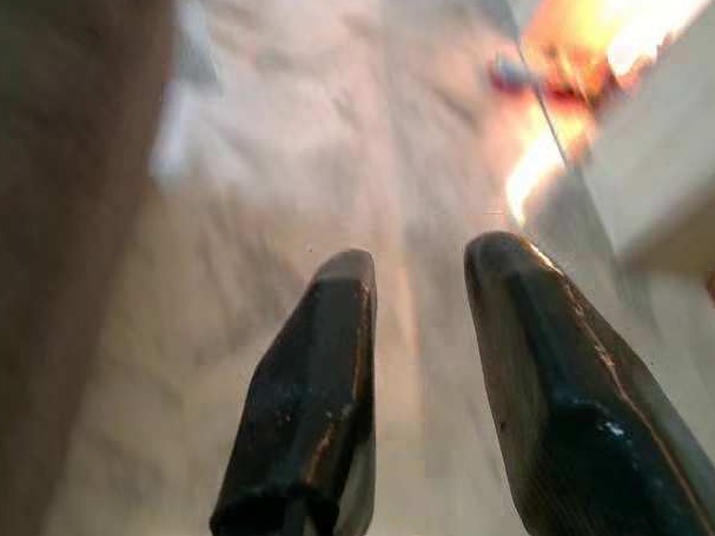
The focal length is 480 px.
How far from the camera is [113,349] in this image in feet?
2.732

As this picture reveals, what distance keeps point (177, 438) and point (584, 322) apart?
86.7 centimetres

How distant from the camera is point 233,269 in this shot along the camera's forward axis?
3.150ft

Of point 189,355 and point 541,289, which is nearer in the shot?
point 541,289

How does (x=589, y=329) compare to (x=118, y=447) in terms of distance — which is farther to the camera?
(x=118, y=447)

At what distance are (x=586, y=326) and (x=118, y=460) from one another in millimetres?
903

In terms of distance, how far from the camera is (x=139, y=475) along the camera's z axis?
0.787 meters

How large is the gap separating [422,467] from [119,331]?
1.944 feet

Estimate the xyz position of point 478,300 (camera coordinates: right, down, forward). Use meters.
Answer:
(0.022, 0.006, 0.088)

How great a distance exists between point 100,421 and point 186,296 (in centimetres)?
25.6

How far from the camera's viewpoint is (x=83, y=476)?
776mm

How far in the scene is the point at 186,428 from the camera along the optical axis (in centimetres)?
81.4

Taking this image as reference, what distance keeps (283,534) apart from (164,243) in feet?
3.106

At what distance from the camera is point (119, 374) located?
82.0 centimetres

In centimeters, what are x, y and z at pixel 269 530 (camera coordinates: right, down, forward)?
(-1.6, 4.7, 8.4)

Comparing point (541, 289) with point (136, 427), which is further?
point (136, 427)

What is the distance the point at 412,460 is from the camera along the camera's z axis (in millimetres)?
843

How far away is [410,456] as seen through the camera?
33.30 inches

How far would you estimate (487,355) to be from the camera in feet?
0.272

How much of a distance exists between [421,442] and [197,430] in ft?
1.304

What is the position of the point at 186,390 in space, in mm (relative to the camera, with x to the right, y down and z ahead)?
(-302, 216, 832)
